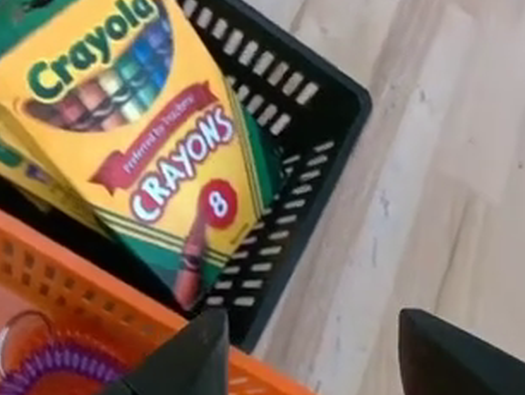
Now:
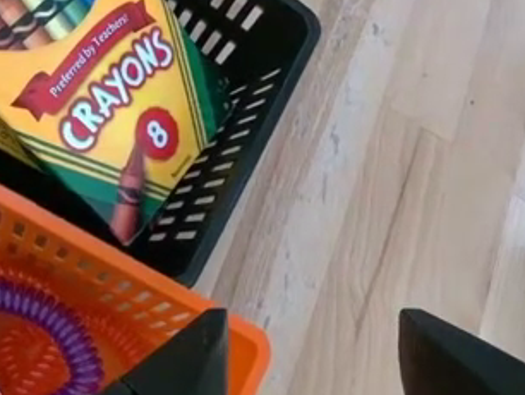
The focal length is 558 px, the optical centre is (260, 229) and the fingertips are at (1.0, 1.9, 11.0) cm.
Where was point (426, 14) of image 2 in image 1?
[471, 82]
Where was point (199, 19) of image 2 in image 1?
[257, 94]
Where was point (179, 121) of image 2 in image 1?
[238, 191]
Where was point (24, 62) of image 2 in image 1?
[101, 142]
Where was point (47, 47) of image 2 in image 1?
[121, 128]
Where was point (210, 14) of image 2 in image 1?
[267, 90]
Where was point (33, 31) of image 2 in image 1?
[110, 114]
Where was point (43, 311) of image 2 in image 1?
[109, 373]
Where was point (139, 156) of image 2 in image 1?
[200, 225]
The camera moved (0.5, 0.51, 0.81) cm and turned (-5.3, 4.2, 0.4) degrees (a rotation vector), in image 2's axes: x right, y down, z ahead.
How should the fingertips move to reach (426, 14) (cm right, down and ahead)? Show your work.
In image 1: (471, 82)
Lens distortion: small, but the shift is too small to rely on once the turn is undone
Depth by eye ≈ 29.3 cm
Right of the camera = (x - centre x) · depth / focal length = (426 - 260) · 29.3 / 558 = 8.7 cm
Down from the camera = (y - centre y) · depth / focal length = (14 - 229) · 29.3 / 558 = -11.3 cm
Offset = (right, down, depth) - fingertips = (8.7, -11.3, 29.3) - (1.0, 1.9, 11.0) = (7.7, -13.2, 18.3) cm
Between the fingers? no
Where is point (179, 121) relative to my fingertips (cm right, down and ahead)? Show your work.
In image 1: (238, 191)
Lens distortion: small
Corrected for the turn = (238, 191) rotated by (5.3, -4.2, -0.4) degrees = (196, 139)
Shift in y = 139 - 121 = 18 px
Pixels from centre = 139 - 229 = -90 px
Depth = (focal length · move down - pixels from centre · move ahead) / shift = (558 · 0.51 - (-90) · 0.81) / 18 = (284.58 - (-72.9)) / 18 = 357.48 / 18 = 19.9 cm
Right of the camera = (x - centre x) · depth / focal length = (179 - 260) · 19.9 / 558 = -2.9 cm
Down from the camera = (y - centre y) · depth / focal length = (121 - 229) · 19.9 / 558 = -3.9 cm
Offset = (right, down, depth) - fingertips = (-2.9, -3.9, 19.9) - (1.0, 1.9, 11.0) = (-3.9, -5.8, 8.9) cm
Between the fingers? no
